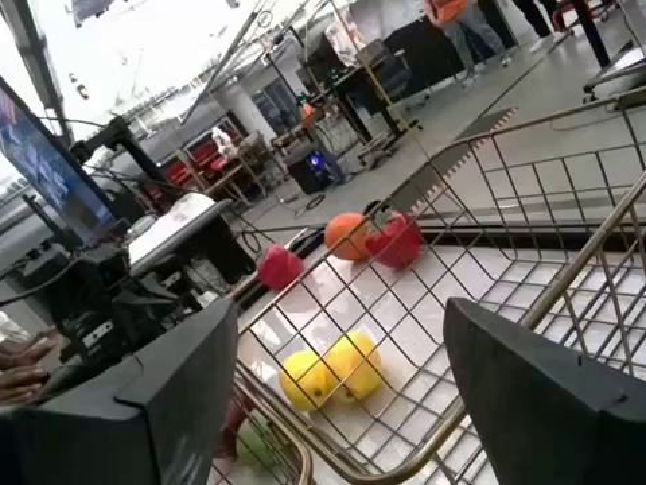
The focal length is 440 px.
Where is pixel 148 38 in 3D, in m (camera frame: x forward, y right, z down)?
(4.834, -1.978, -2.310)

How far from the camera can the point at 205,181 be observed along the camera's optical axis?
543.2 cm

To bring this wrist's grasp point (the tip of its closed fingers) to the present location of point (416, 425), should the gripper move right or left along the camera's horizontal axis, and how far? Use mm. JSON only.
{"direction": "right", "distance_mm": 66}

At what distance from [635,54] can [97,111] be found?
5.086 meters

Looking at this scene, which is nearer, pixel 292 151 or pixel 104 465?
pixel 104 465

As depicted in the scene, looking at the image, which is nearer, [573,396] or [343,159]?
[573,396]

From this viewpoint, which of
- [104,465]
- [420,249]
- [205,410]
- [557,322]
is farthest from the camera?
[420,249]

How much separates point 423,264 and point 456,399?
9.00 inches

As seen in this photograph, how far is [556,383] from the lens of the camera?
0.220ft

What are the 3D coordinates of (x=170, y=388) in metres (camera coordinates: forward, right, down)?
(0.066, -0.024, 0.022)

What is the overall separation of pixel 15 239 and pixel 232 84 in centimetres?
302.3

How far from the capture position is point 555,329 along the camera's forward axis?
0.330 metres

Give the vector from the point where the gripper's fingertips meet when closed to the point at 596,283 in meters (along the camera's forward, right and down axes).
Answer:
(0.236, 0.206, 0.012)

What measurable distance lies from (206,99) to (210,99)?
50 millimetres

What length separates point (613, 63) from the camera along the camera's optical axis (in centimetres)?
337.7

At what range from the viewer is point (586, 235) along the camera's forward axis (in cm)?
38.4

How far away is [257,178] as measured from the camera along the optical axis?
5.591 metres

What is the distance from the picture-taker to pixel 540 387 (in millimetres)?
71

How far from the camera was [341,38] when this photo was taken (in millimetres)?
4975

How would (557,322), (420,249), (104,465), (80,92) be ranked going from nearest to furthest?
(104,465)
(557,322)
(420,249)
(80,92)

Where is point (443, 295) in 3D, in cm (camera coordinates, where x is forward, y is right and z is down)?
(45.5, 12.3, 5.5)

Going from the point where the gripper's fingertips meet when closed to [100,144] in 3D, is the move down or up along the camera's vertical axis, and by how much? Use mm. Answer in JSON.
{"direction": "up", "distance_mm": 348}

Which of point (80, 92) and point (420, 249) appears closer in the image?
point (420, 249)

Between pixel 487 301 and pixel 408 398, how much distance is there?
0.117 meters

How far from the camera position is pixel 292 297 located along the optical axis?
2.320 ft

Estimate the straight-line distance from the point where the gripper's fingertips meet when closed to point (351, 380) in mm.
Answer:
296

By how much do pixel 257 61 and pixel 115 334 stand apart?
5224 mm
